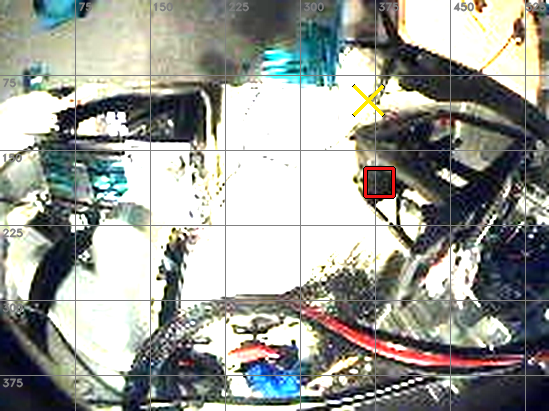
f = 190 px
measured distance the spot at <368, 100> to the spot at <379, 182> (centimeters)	50.8
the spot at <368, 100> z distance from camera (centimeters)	94.5
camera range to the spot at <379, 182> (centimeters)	101.7
